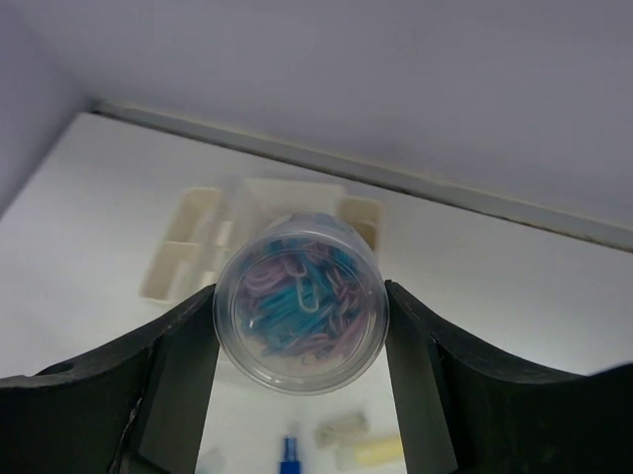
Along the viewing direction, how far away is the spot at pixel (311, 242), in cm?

approximately 13.4 cm

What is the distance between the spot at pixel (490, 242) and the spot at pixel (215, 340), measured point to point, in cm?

approximately 41.8 cm

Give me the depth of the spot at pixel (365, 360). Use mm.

approximately 135 mm

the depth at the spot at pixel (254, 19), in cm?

approximately 41.6 cm

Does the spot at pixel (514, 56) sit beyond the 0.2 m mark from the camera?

yes

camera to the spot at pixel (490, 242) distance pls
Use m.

approximately 0.472 m

